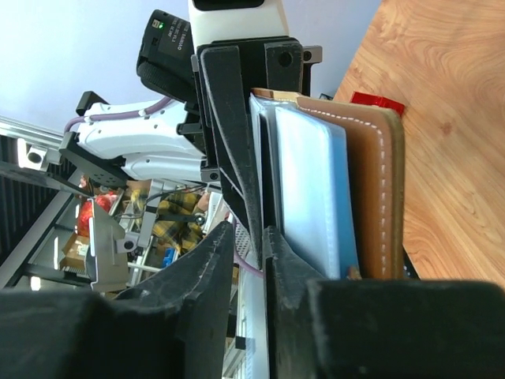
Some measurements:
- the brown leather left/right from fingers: Right by 34mm
